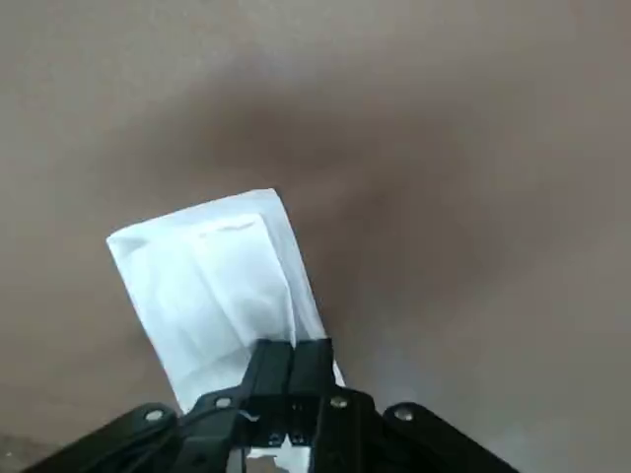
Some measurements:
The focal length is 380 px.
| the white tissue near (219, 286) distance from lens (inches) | 6.2 |
